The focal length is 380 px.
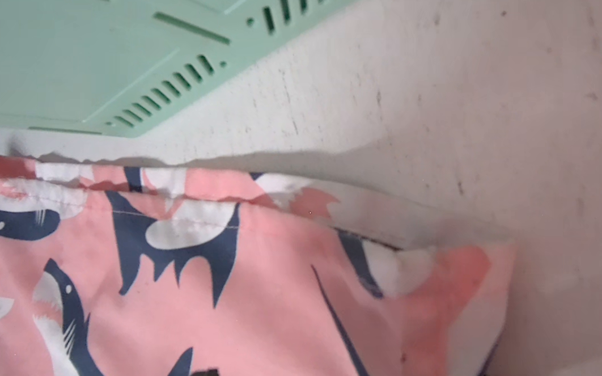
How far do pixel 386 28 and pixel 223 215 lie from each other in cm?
7.9

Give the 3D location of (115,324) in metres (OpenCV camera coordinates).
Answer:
(-0.079, 0.055, 0.178)

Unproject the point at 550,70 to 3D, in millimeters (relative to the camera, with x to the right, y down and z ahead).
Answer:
(57, -25, 80)

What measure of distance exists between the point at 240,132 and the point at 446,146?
2.96 inches

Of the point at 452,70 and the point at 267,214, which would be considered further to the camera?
the point at 267,214

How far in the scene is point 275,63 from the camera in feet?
0.43

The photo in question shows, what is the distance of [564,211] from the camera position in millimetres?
79

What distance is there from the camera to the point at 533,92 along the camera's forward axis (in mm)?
82

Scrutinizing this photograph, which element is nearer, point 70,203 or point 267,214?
point 267,214

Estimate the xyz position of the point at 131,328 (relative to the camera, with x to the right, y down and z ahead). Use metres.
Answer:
(-0.069, 0.054, 0.172)

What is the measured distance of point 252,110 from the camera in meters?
0.14

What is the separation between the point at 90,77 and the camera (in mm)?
125

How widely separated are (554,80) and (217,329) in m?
0.13

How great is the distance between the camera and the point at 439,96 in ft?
0.31

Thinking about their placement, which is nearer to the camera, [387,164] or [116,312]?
[387,164]

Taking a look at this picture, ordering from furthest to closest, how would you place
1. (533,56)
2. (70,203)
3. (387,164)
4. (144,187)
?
1. (70,203)
2. (144,187)
3. (387,164)
4. (533,56)

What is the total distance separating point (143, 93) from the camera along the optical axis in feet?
0.46

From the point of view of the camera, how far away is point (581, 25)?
0.249ft

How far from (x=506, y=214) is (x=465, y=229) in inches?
0.42

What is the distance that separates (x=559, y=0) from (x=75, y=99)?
0.471ft

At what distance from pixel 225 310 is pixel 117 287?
68mm

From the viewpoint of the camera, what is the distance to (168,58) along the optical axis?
0.401 ft

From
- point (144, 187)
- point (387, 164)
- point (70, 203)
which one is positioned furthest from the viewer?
point (70, 203)
